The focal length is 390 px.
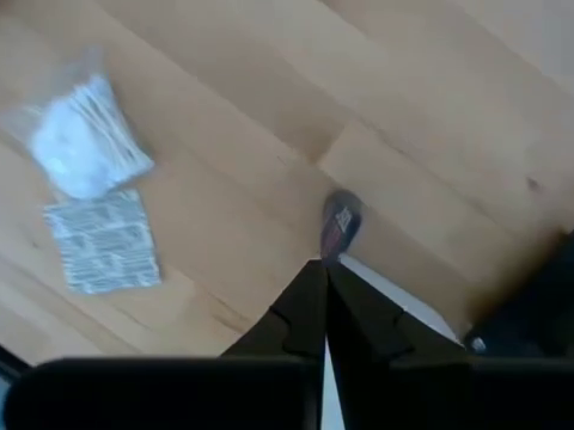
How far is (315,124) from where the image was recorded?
0.932ft

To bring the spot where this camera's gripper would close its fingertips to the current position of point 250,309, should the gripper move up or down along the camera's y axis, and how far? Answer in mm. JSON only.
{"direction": "down", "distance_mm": 63}

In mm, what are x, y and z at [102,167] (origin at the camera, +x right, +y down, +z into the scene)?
(-138, -35, 291)

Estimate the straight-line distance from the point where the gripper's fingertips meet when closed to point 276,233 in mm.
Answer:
202

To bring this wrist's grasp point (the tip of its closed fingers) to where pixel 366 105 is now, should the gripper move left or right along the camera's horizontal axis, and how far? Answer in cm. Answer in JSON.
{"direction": "right", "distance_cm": 4.5}

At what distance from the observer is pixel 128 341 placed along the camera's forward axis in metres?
0.359

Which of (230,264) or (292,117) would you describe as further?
(230,264)

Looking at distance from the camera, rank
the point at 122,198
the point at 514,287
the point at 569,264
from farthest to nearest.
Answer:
the point at 122,198 > the point at 514,287 > the point at 569,264

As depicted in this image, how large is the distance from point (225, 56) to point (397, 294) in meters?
0.222

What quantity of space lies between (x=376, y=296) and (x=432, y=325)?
25.0cm

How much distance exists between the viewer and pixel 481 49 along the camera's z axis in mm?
256

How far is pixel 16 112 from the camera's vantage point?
316mm

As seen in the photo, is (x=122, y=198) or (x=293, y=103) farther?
(x=122, y=198)

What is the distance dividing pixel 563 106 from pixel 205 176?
25.9 cm

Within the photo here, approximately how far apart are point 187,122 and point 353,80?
12.8 cm

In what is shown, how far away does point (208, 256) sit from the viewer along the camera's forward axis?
0.324 metres

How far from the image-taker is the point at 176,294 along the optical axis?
33.8 centimetres

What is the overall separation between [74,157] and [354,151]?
208mm

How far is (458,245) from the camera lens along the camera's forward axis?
29.1 centimetres

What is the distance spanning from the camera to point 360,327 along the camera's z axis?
0.069 m

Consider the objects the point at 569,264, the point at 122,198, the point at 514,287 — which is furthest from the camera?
the point at 122,198

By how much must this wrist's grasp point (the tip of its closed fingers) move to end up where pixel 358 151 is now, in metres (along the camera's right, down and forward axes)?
(0.040, -0.065, 0.175)

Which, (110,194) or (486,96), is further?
(110,194)

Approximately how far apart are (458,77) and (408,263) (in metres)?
0.139

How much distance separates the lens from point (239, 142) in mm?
296

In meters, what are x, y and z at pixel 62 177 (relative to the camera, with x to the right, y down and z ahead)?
(-0.173, -0.029, 0.300)

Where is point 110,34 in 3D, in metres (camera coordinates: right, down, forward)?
(-0.132, -0.135, 0.288)
